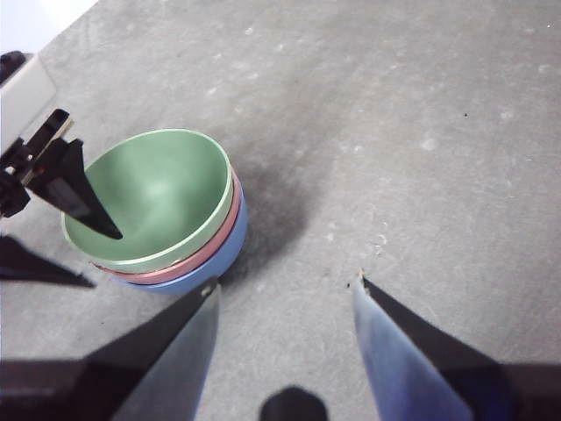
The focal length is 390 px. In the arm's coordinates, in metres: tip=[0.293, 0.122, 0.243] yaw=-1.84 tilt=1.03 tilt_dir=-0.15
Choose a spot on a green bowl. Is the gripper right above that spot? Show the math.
Green bowl: at (167, 188)
Going straight down, the gripper lands at: (340, 416)
Offset right in the picture ≈ -0.163 m
Offset up in the picture ≈ 0.212 m
Picture right, in the arm's axes = (cos(yaw), sin(yaw)) = (cos(-1.84), sin(-1.84)) = (-0.266, -0.964)
Picture up, in the arm's axes = (-sin(yaw), cos(yaw)) = (0.964, -0.266)
Move = offset right · picture right + offset up · picture up = -0.163 · (-0.266, -0.964) + 0.212 · (0.964, -0.266) = (0.248, 0.101) m
Target = tip + move = (0.293, 0.122) + (0.248, 0.101) = (0.541, 0.223) m
Length of the move = √(0.248² + 0.101²) = 0.268 m
Lined up (within 0.02 m)? 0.268 ≥ 0.02, so no
